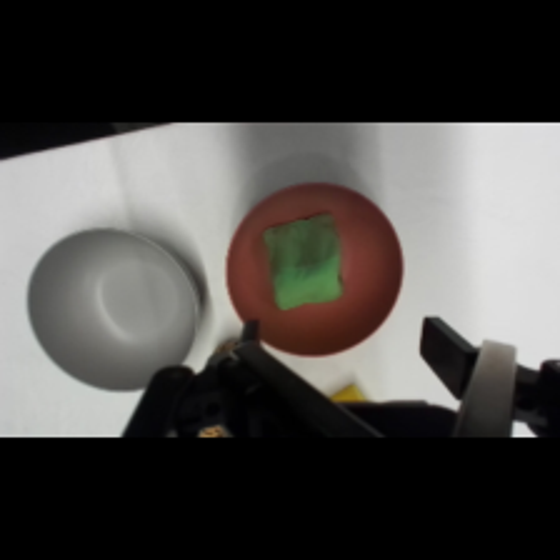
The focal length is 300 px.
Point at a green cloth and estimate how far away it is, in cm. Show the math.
Location: (306, 256)
Edges: (299, 222), (312, 301)
Size in pixels = sqrt((312 - 299)^2 + (301 - 222)^2) = 80 px
Actual size: about 8.7 cm
Depth = focal length * actual size / size in pixels = 300 * 8.7 / 80 = 32.6 cm
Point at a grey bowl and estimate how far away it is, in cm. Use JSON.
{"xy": [113, 311], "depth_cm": 36.1}
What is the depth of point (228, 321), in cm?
36.8
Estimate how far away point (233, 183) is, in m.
0.33
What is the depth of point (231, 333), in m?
0.37
